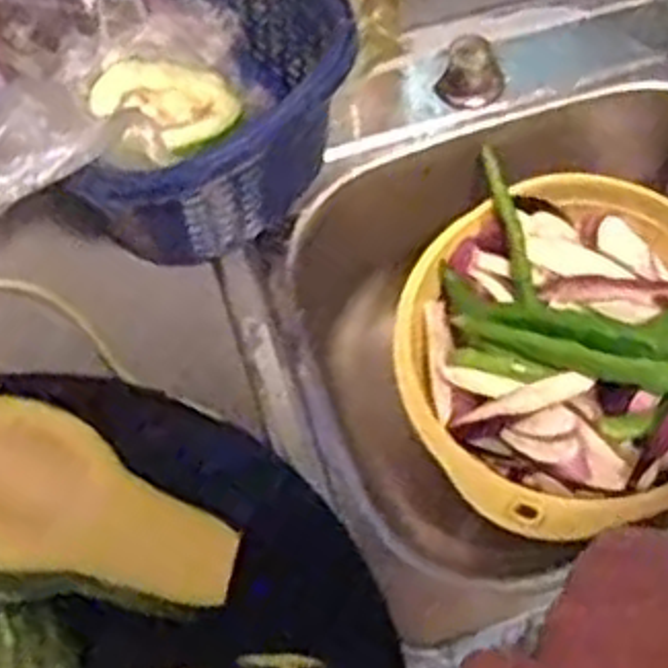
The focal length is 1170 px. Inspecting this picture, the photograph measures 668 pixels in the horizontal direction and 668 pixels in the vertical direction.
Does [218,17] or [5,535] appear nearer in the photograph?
[5,535]

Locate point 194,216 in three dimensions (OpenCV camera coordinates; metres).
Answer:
(-0.073, -0.063, 0.639)

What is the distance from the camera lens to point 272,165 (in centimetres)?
63.1

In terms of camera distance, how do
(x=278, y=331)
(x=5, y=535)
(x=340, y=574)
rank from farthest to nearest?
(x=278, y=331) → (x=340, y=574) → (x=5, y=535)

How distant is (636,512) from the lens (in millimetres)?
661

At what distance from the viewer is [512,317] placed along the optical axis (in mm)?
741

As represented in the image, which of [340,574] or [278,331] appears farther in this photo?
[278,331]

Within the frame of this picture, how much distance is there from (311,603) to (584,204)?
0.33 metres

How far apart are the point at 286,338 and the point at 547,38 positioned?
0.26 m

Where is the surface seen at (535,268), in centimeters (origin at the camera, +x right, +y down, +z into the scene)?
(13.4, -4.3, 77.0)

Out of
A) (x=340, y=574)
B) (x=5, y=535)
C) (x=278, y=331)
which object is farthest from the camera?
(x=278, y=331)

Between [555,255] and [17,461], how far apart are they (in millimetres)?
375

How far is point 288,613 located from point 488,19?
0.40m

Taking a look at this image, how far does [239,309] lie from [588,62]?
0.29 meters

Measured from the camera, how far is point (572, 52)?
753mm

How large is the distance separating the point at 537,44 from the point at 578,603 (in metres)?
0.43

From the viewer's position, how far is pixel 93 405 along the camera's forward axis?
2.032 ft

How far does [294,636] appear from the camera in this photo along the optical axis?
0.59 m

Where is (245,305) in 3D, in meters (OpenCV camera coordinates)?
(-0.049, -0.017, 0.690)

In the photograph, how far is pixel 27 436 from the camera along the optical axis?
55.9cm

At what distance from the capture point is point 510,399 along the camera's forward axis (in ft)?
2.39

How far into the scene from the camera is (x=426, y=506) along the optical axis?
0.79 meters
